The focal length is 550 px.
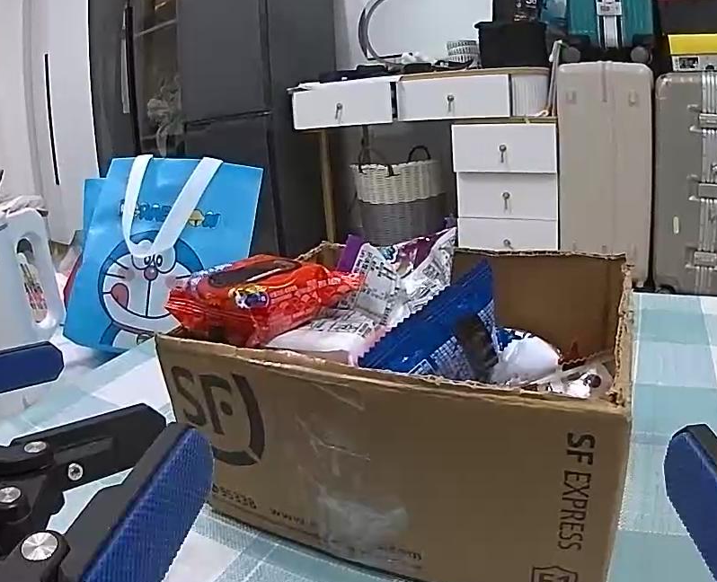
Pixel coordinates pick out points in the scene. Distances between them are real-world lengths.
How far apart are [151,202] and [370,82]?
1.548 m

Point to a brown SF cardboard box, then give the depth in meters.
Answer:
[414, 463], 0.184 meters

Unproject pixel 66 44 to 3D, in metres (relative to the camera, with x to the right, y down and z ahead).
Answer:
(-1.958, -1.552, 2.974)

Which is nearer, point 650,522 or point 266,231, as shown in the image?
point 650,522

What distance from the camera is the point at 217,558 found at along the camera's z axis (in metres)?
0.244

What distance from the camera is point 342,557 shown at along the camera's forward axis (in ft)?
0.745

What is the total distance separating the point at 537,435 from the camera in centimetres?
15.8

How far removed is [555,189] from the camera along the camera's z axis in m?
1.878

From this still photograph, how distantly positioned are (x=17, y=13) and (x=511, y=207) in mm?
3646

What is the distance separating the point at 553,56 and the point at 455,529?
1901 millimetres

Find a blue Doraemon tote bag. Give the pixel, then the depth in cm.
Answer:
[163,248], 65.6 cm

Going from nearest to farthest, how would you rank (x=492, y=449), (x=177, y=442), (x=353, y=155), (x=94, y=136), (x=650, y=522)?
1. (x=177, y=442)
2. (x=492, y=449)
3. (x=650, y=522)
4. (x=353, y=155)
5. (x=94, y=136)

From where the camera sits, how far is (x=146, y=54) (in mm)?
2687

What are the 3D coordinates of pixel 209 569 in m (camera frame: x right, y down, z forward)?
(-0.076, 0.134, 0.237)

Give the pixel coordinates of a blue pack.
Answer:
(441, 329)

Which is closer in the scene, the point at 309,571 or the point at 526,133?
the point at 309,571

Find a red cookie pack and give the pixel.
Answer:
(270, 297)

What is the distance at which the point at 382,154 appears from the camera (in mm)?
2343

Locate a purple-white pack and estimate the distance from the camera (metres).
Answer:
(423,261), 0.308 metres

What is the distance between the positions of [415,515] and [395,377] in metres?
0.058

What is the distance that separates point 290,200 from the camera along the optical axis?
239.5 centimetres

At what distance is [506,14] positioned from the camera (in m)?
1.814
